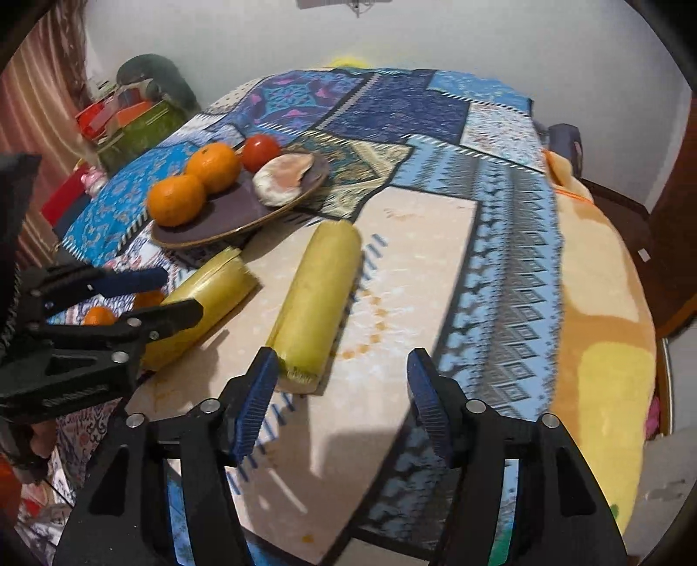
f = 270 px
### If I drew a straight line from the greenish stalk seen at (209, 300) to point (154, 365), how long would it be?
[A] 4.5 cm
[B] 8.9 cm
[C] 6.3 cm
[C] 6.3 cm

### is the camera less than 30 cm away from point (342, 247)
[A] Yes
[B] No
[A] Yes

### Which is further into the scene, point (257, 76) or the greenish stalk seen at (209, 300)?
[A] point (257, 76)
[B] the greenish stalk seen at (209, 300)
[A] point (257, 76)

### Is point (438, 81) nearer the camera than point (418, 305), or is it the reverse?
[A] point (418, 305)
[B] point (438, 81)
[A] point (418, 305)

